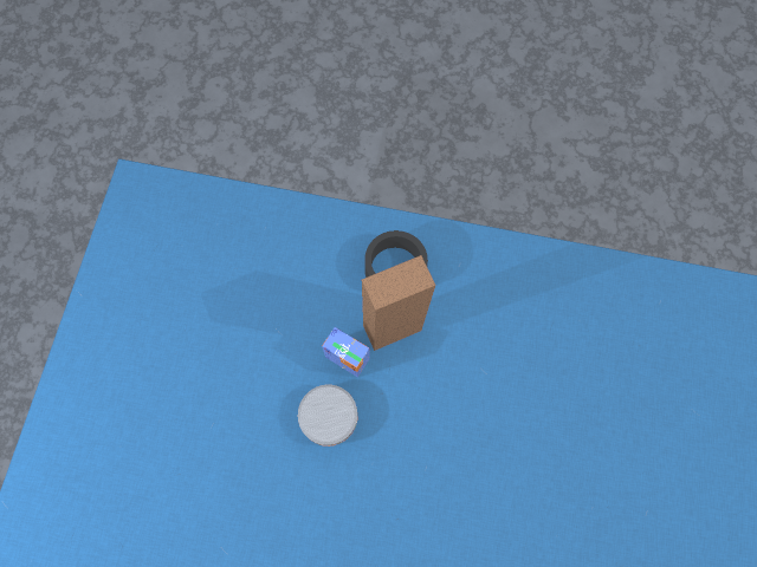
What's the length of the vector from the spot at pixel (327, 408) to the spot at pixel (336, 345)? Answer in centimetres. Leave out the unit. 9.3
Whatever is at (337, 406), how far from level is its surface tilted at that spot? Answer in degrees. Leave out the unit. 0
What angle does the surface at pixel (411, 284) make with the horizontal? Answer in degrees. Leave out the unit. 0
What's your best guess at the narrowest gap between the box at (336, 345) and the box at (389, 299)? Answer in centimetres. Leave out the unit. 1.4
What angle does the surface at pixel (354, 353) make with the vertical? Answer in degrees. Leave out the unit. 90
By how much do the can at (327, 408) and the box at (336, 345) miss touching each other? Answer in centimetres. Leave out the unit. 2.9
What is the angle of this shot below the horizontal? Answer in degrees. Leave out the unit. 72
